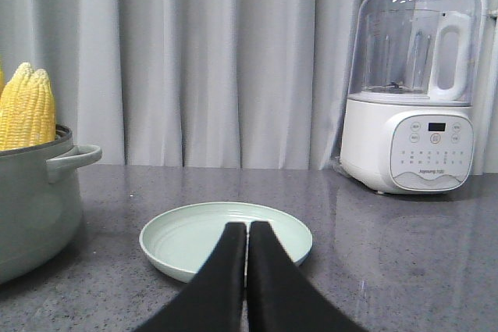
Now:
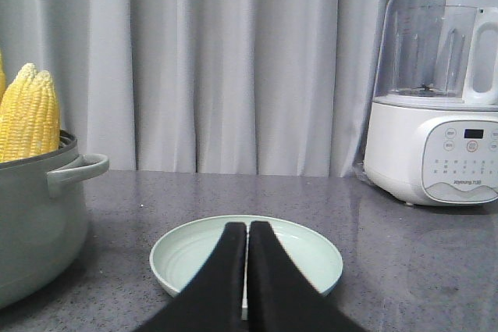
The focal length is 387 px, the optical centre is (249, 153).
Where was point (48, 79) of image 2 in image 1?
[44, 76]
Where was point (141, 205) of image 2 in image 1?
[130, 196]
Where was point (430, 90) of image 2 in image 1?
[399, 87]
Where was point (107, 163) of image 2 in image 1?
[100, 152]
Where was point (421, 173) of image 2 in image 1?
[390, 164]
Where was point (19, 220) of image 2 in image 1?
[22, 202]
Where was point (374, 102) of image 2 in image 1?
[348, 99]
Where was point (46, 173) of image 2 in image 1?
[45, 161]
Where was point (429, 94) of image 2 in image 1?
[398, 91]
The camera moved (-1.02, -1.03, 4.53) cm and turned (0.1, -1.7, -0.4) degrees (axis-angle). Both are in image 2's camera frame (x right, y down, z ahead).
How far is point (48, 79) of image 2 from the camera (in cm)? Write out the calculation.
In image 1: (44, 76)
Lens distortion: small
Without the rotation = (44, 76) rotated by (-0.1, 1.7, 0.4) degrees = (59, 76)
Shift in x = 59 − 48 = 11 px
Pixels from centre = 59 − 249 = -190 px
Depth = (focal length × move right − pixels from centre × move ahead) ÷ shift = (387 × (-1.02) − (-190) × 4.53) ÷ 11 = (-394.74 − (-860.7)) ÷ 11 = 465.96 ÷ 11 = 42.4 cm
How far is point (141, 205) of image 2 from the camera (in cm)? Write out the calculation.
In image 1: (130, 196)
Lens distortion: small
Without the rotation = (130, 196) rotated by (-0.1, 1.7, 0.4) degrees = (142, 196)
Shift in y = 196 − 205 = -9 px, too small to triangulate
Estimated depth ≈ 60.8 cm
